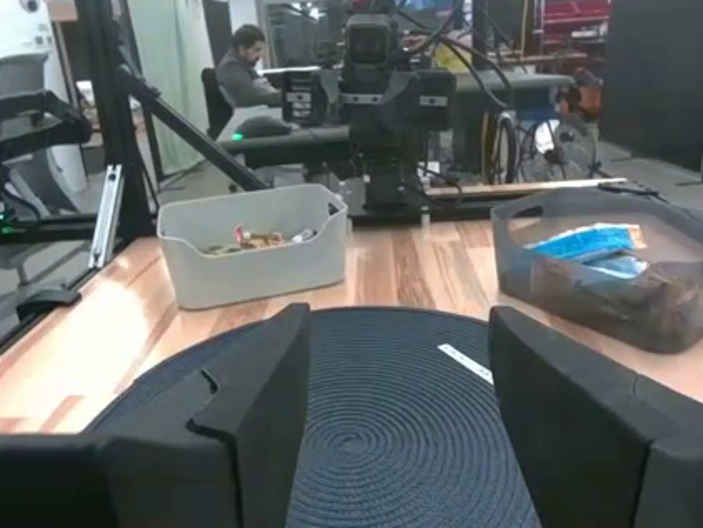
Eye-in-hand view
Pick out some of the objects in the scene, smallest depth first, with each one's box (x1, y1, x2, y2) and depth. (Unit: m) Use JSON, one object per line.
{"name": "black round placemat", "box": [87, 308, 540, 528], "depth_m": 0.358}
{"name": "gray translucent plastic bin", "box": [158, 185, 347, 310], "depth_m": 0.535}

